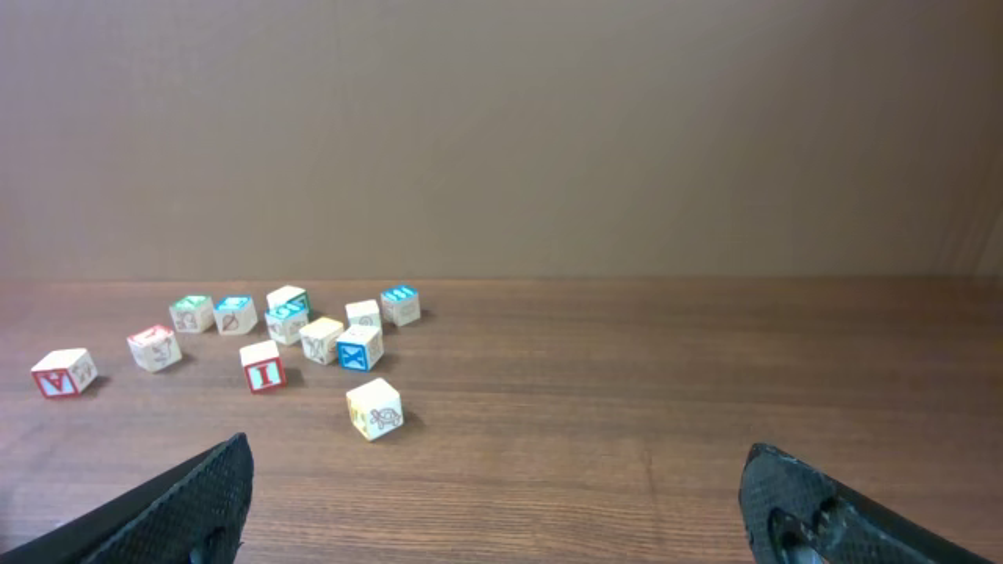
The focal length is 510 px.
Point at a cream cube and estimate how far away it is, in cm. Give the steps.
Pixel: (154, 347)
Edges: (146, 329), (164, 368)
Apparent span = sqrt((164 - 146)^2 + (368 - 329)^2) = 43 px
Real span: about 4.0 cm
Depth = focal length * real span / apparent span = 510 * 4.0 / 43 = 47.4 cm
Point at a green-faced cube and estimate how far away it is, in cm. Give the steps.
Pixel: (193, 318)
Edges: (189, 295), (193, 332)
Apparent span = sqrt((193 - 189)^2 + (332 - 295)^2) = 37 px
Real span: about 4.0 cm
Depth = focal length * real span / apparent span = 510 * 4.0 / 37 = 55.1 cm
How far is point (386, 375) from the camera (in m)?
0.453
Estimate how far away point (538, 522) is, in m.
0.306
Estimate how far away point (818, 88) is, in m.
0.539
